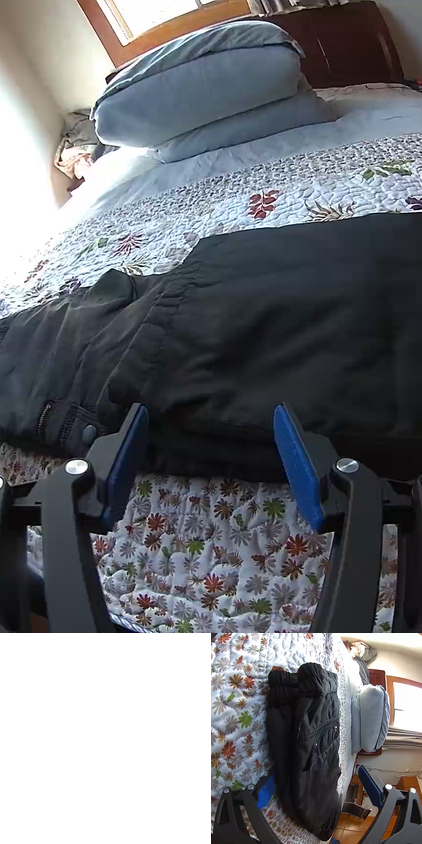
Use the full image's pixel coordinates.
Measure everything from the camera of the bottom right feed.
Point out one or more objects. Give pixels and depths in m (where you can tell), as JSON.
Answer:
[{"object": "quilt", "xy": [227, 717]}, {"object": "window", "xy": [410, 706]}, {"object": "black pants", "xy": [310, 737], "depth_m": 0.094}]

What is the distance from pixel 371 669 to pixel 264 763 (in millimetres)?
2035

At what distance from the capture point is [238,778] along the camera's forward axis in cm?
6.4

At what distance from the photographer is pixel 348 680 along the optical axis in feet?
2.354

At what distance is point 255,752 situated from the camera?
0.083 metres

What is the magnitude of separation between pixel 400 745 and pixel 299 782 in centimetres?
235.0

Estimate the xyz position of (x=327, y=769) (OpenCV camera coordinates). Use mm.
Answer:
(23, 65, 201)

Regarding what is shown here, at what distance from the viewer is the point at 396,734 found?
152.8 centimetres

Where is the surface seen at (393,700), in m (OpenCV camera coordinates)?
(1.519, -0.770, 1.432)

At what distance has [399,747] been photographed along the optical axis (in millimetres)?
1607

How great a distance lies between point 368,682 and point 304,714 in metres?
1.728

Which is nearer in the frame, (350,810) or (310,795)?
(310,795)

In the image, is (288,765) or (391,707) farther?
(391,707)

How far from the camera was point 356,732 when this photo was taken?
953 mm

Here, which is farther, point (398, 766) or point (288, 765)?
point (398, 766)

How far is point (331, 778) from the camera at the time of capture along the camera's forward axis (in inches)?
9.44

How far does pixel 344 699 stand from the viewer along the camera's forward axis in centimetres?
57.9

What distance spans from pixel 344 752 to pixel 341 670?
57.5 cm
